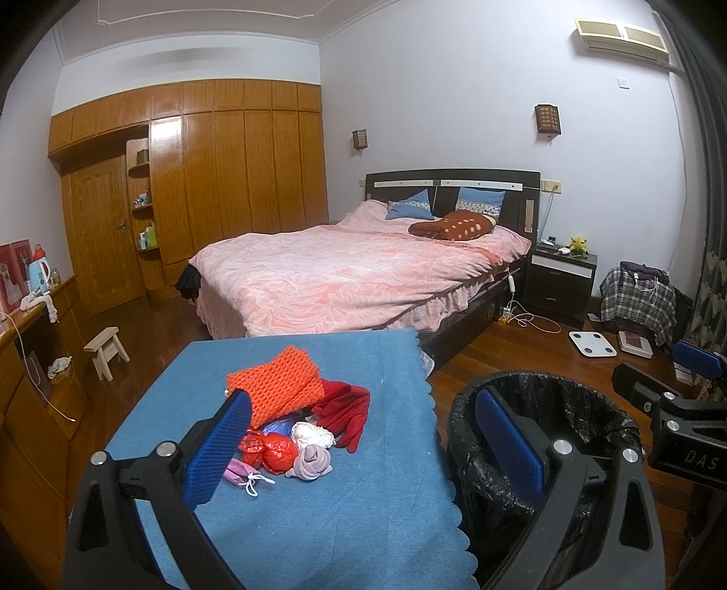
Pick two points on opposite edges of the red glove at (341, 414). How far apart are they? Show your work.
True size ≈ 7.8 cm
Edges: (313, 405), (366, 423)
Size in the image = √((366 - 313)² + (423 - 405)²) = 56 px
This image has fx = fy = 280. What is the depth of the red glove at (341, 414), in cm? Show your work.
Distance from the camera = focal length × true size / size in the image = 280 × 7.8 / 56 = 39.0 cm
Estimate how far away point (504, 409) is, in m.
0.087
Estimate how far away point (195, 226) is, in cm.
256.8
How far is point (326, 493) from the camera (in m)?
0.291
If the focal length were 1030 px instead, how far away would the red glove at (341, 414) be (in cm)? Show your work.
Distance from the camera = focal length × true size / size in the image = 1030 × 7.8 / 56 = 143.5 cm
